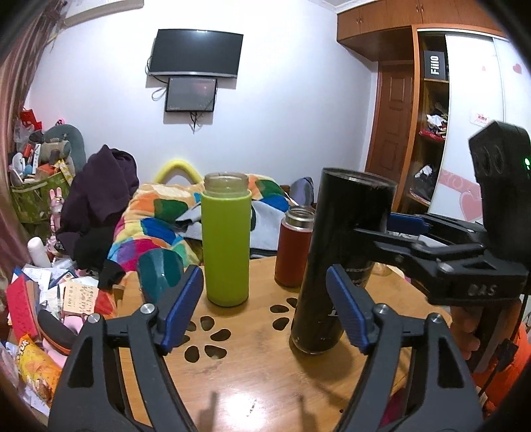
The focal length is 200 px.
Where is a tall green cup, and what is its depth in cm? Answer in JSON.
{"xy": [225, 200], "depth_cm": 21.7}
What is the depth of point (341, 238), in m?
0.139
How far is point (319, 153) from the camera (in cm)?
212.6
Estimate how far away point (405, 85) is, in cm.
157.3
